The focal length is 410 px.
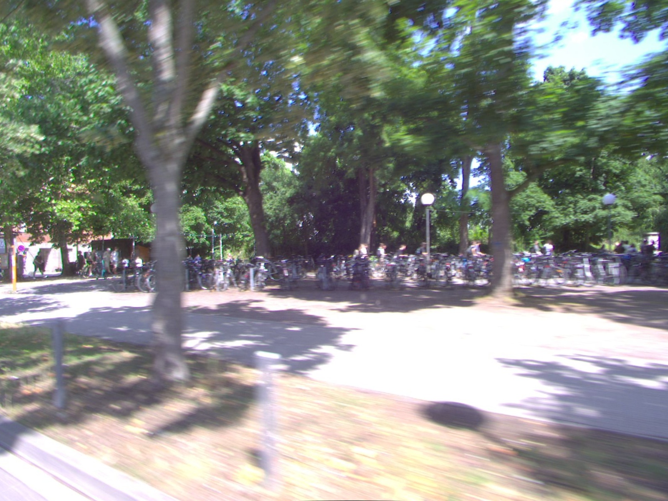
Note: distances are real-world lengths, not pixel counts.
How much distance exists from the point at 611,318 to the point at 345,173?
76.3 feet

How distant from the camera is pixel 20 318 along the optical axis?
31.8 ft

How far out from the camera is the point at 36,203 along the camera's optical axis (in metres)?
28.6

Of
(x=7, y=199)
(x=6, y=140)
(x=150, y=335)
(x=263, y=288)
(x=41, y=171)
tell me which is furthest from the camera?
(x=7, y=199)

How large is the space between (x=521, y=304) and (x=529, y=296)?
2631mm

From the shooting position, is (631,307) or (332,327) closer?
(332,327)

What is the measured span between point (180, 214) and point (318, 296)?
7787mm

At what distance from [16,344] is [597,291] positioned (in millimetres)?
14332

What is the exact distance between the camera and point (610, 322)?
7.15 metres

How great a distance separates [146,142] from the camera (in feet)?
13.6

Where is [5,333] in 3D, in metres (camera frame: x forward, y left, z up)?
(7.58, 5.90, -1.44)

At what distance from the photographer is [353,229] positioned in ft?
106

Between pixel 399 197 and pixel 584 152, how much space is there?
33.5 m

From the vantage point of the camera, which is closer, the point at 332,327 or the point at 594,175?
the point at 332,327

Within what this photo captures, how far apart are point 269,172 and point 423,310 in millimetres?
27370

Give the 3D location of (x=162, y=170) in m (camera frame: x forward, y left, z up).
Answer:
(4.19, 1.72, 0.77)

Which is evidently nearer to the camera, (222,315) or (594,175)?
(222,315)

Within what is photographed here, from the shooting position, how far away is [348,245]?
111 ft

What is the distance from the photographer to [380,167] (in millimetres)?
10929

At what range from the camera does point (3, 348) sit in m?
6.53

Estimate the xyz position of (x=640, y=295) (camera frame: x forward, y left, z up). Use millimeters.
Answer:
(10839, -8366, -1185)

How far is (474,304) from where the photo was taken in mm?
9145

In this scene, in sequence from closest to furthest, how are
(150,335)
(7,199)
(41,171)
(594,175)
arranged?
(150,335)
(41,171)
(7,199)
(594,175)
